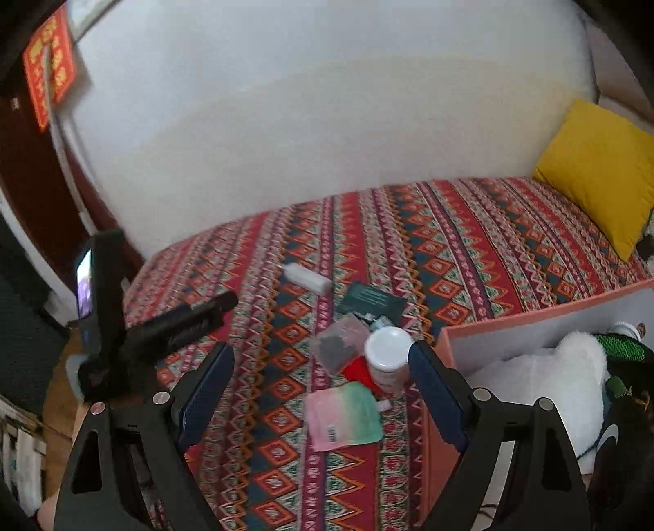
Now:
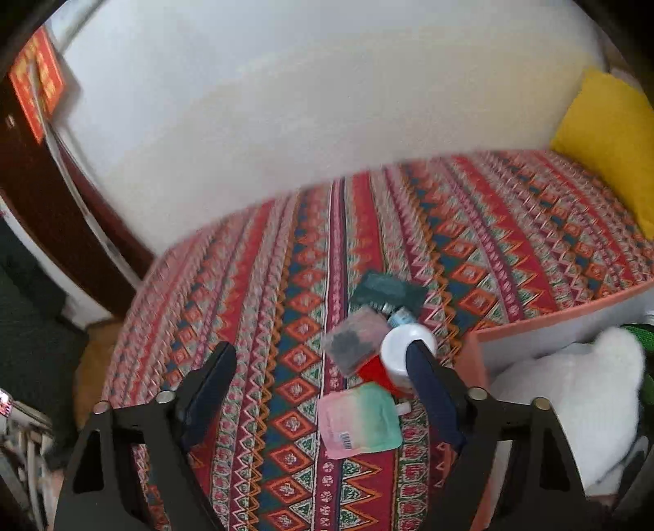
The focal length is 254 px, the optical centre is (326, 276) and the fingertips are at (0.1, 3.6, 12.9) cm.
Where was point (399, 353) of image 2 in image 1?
[383, 351]
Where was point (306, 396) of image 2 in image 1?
[293, 394]
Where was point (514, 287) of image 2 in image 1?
[485, 302]
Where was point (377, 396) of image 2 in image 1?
[360, 394]
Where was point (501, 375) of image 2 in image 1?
[473, 375]
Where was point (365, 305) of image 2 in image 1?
[350, 313]
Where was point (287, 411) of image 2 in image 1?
[276, 407]
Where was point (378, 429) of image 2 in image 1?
[361, 424]
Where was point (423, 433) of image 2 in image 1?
[402, 428]
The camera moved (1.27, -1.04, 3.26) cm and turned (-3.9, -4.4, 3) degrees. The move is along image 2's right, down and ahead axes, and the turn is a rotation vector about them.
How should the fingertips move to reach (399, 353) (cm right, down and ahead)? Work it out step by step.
Match in image 1: (383, 351)
Lens distortion: small
Without the rotation = (383, 351) rotated by (3.9, 4.4, -3) degrees = (406, 330)
Disparity in y = 330 - 353 = -23 px
Pixels from centre = 330 - 276 = 54 px
Depth = (focal length · move down - pixels from centre · move ahead) / disparity = (254 · (-1.04) - 54 · 3.26) / (-23) = (-264.16 - 176.04) / (-23) = -440.2 / (-23) = 19.1 cm
Right of the camera ≈ 5.9 cm
Down from the camera ≈ 6.2 cm
From the fingertips = (right, down, depth) - fingertips = (5.9, 6.2, 19.1) - (0.1, 3.6, 12.9) = (5.8, 2.6, 6.2) cm
Between the fingers? no
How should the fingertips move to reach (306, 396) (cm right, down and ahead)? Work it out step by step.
Match in image 1: (293, 394)
Lens distortion: small
Without the rotation = (293, 394) rotated by (3.9, 4.4, -3) degrees = (319, 374)
Disparity in y = 374 - 396 = -22 px
Pixels from centre = 374 - 276 = 98 px
Depth = (focal length · move down - pixels from centre · move ahead) / disparity = (254 · (-1.04) - 98 · 3.26) / (-22) = (-264.16 - 319.48) / (-22) = -583.64 / (-22) = 26.5 cm
Right of the camera ≈ -2.3 cm
Down from the camera ≈ 13.7 cm
From the fingertips = (right, down, depth) - fingertips = (-2.3, 13.7, 26.5) - (0.1, 3.6, 12.9) = (-2.4, 10.1, 13.6) cm
Between the fingers? no
